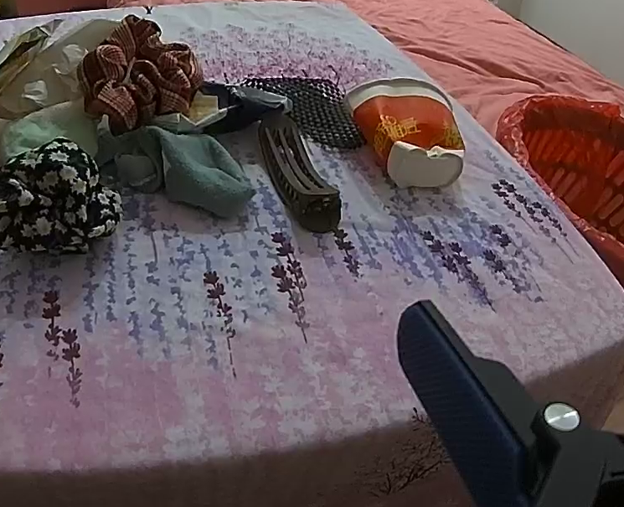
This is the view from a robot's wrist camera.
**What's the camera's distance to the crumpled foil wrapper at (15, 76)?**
30.6 centimeters.

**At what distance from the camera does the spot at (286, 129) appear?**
37.0 centimeters.

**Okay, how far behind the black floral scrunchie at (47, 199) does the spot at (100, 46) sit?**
5.1 centimeters.

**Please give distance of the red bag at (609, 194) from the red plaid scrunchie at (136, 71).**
56.2 centimeters.

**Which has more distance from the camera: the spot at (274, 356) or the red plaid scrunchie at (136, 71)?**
The red plaid scrunchie at (136, 71).

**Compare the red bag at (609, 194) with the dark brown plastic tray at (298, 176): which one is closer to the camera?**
The dark brown plastic tray.

